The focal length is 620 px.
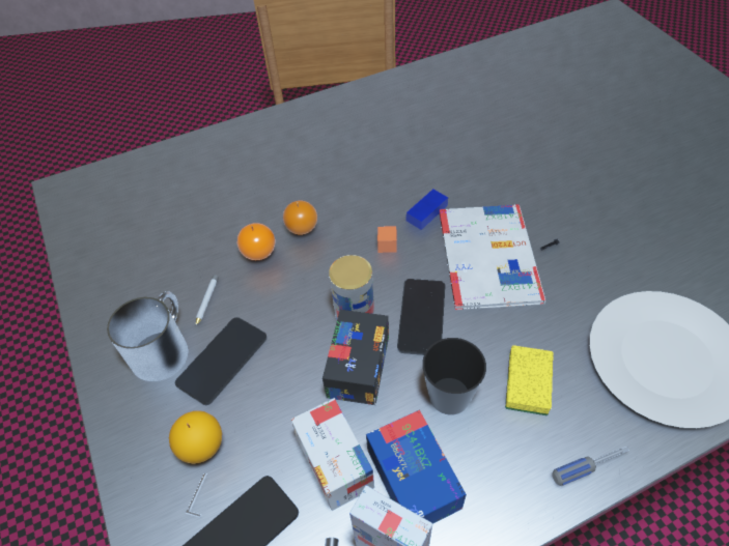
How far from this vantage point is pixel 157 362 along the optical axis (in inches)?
37.21

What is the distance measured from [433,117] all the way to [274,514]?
882 millimetres

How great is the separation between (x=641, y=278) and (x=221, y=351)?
723 millimetres

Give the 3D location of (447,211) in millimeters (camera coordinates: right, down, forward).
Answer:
(156, -115, 1163)

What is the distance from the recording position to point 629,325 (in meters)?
0.999

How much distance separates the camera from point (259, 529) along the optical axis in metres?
0.829

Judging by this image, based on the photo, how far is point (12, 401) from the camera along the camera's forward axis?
200.4 centimetres

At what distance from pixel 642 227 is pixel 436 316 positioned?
1.441 ft

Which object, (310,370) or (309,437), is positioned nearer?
(309,437)

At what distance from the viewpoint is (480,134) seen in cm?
131.0

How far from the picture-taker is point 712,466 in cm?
176.5

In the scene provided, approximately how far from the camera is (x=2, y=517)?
1.780 m

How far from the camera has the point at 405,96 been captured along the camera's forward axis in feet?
4.586

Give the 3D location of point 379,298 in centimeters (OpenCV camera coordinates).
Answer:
(2.5, 4.4, 106.1)

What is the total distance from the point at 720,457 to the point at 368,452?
139.6cm

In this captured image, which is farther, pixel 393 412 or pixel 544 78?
pixel 544 78

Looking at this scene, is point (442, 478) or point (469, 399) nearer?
point (442, 478)
